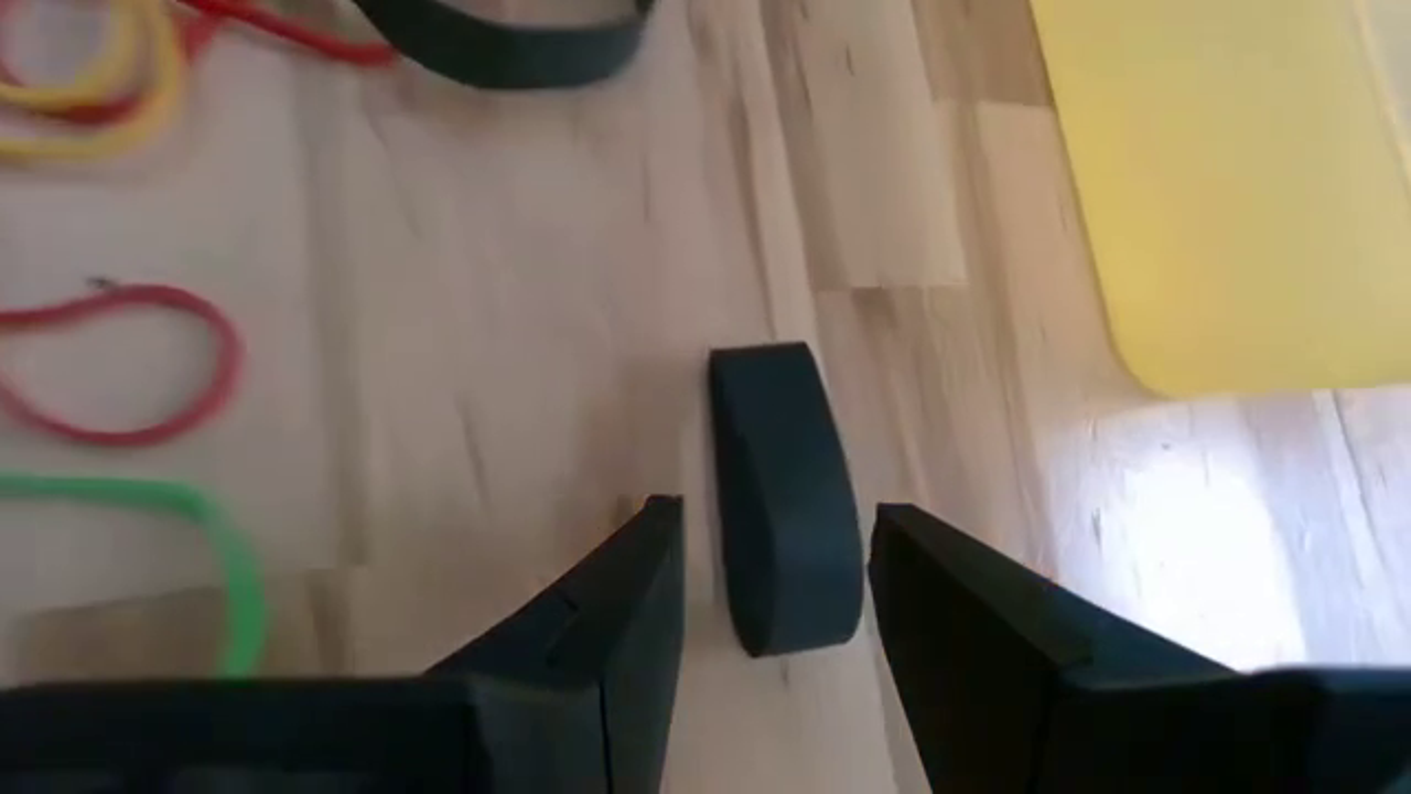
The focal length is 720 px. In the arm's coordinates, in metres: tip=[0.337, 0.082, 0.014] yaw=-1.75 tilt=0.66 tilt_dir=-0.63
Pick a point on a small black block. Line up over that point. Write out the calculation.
Small black block: pixel (785, 530)
Spot straight below the gripper: (763, 523)
Error right in the image: about 0.004 m
Error up in the image: about -0.001 m
Image right, in the arm's axes = (cos(yaw), sin(yaw)) = (cos(-1.75), sin(-1.75)) = (-0.178, -0.984)
Image up, in the arm's axes = (-sin(yaw), cos(yaw)) = (0.984, -0.178)
Move = error right * image right + error up * image up = 0.004 * (-0.178, -0.984) + (-0.001) * (0.984, -0.178) = (-0.002, -0.004) m
New position = tip + move = (0.337, 0.082) + (-0.002, -0.004) = (0.335, 0.078) m
Length of the move = sqrt((-0.002)^2 + (-0.004)^2) = 0.004 m
Lined up before the move (within 0.02 m)? 0.004 < 0.02, so yes
